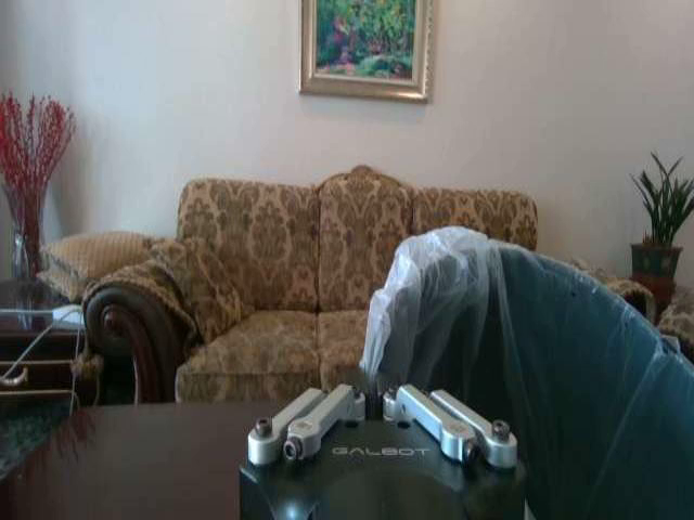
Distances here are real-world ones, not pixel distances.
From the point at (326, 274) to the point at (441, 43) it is 128.9 cm.
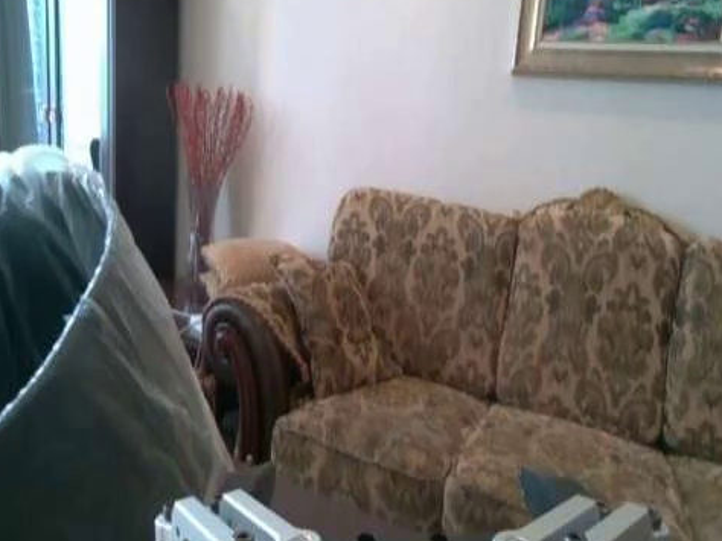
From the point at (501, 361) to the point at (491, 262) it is 26.8 cm.
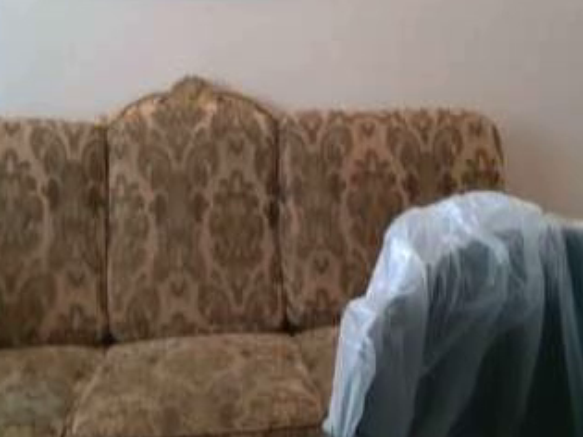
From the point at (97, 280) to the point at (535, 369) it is 164.8 cm.
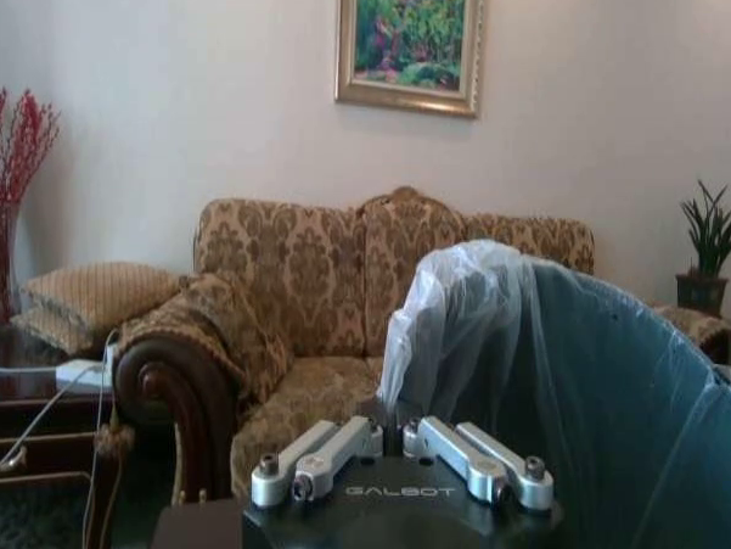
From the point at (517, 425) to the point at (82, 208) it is 211.6 cm.
